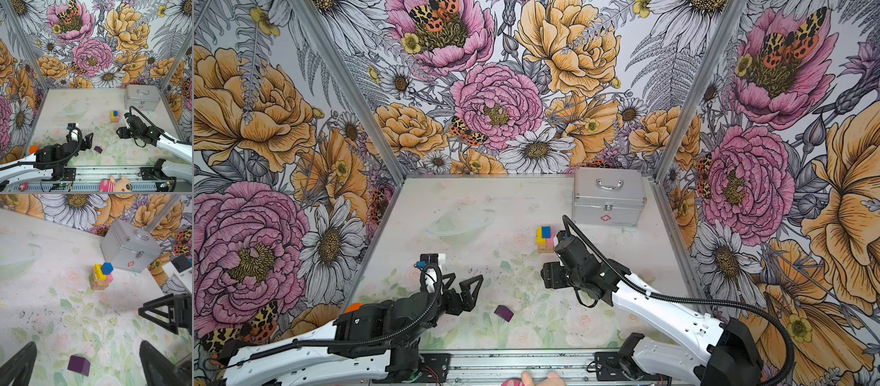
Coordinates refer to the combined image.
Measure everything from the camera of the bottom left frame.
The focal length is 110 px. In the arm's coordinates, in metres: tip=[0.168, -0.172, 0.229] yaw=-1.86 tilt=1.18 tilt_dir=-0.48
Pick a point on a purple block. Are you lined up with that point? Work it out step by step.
Purple block: pixel (79, 366)
Where the gripper would land, going straight down: (48, 367)
Offset right in the image ≈ 0.066 m
Offset up in the image ≈ 0.002 m
Image right, in the arm's axes = (cos(yaw), sin(yaw)) = (cos(-1.86), sin(-1.86)) = (-0.285, -0.958)
Image up, in the arm's axes = (-sin(yaw), cos(yaw)) = (0.958, -0.285)
Move = offset right * image right + offset up * image up = 0.066 * (-0.285, -0.958) + 0.002 * (0.958, -0.285) = (-0.017, -0.064) m
Goal = tip + move = (0.168, -0.172) + (-0.017, -0.064) = (0.151, -0.236) m
Length of the move = sqrt((-0.017)^2 + (-0.064)^2) = 0.066 m
Lined up (within 0.02 m)? 0.066 >= 0.02, so no
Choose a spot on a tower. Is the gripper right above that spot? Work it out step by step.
Tower: pixel (101, 277)
Where the gripper would land, going straight down: (48, 367)
Offset right in the image ≈ 0.116 m
Offset up in the image ≈ 0.241 m
Image right, in the arm's axes = (cos(yaw), sin(yaw)) = (cos(-1.86), sin(-1.86)) = (-0.285, -0.958)
Image up, in the arm's axes = (-sin(yaw), cos(yaw)) = (0.958, -0.285)
Move = offset right * image right + offset up * image up = 0.116 * (-0.285, -0.958) + 0.241 * (0.958, -0.285) = (0.198, -0.180) m
Goal = tip + move = (0.168, -0.172) + (0.198, -0.180) = (0.366, -0.352) m
Length of the move = sqrt(0.198^2 + (-0.180)^2) = 0.268 m
Lined up (within 0.02 m)? 0.268 >= 0.02, so no
